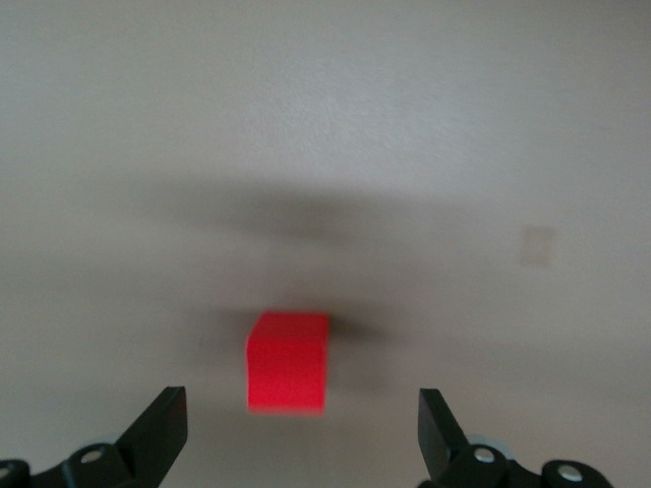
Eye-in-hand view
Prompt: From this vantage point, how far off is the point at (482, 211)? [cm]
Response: 26.8 cm.

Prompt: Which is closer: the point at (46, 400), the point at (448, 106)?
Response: The point at (448, 106).

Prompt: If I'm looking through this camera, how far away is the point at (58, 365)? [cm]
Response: 30.4 cm.

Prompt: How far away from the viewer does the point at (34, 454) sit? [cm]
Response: 32.2 cm.

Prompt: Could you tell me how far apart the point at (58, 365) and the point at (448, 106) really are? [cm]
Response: 34.4 cm.

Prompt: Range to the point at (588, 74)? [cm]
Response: 24.7 cm.

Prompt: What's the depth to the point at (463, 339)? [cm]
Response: 28.9 cm.

